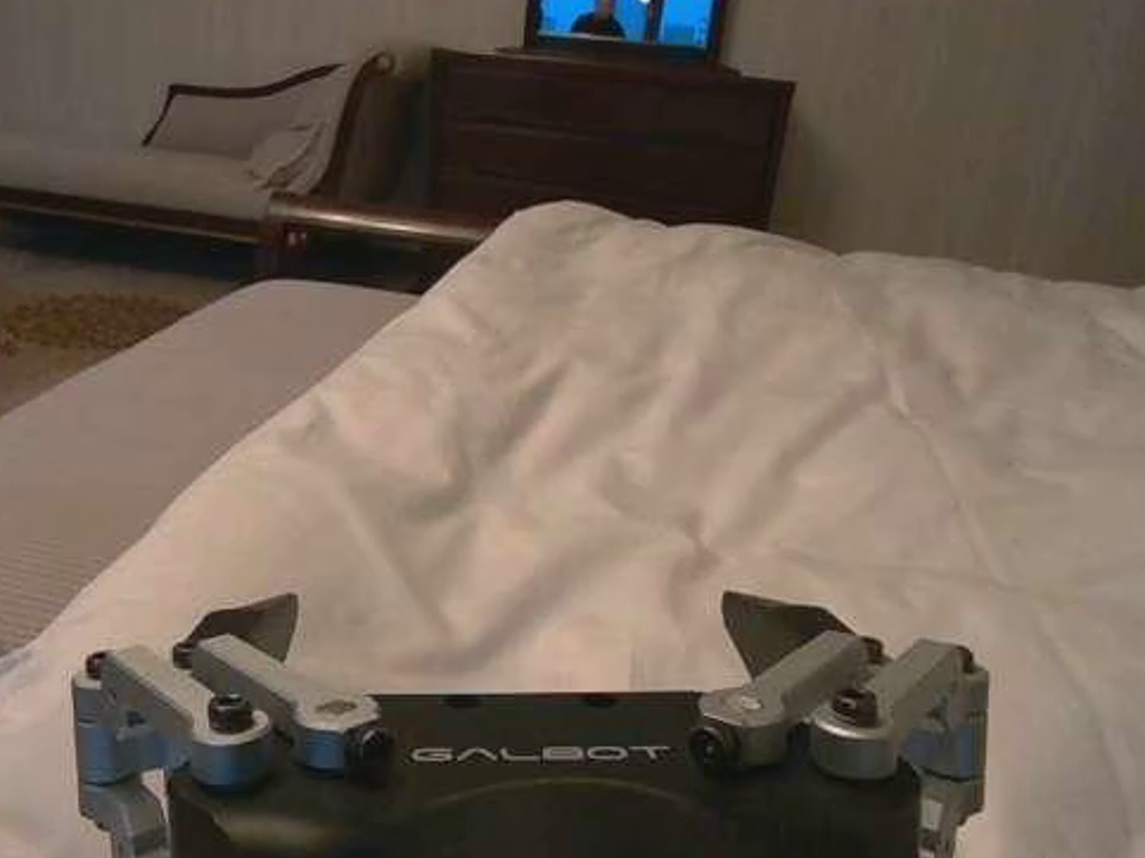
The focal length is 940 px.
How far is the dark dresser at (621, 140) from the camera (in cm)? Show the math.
Actual size: about 110.4 cm
Edges: (432, 133), (780, 147)
Apparent size = sqrt((780 - 432)^2 + (147 - 133)^2) = 348 px
Depth = focal length * actual size / apparent size = 940 * 110.4 / 348 = 298.2 cm
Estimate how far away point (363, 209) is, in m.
1.799
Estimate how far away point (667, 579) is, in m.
0.502
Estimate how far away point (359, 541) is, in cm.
47.3
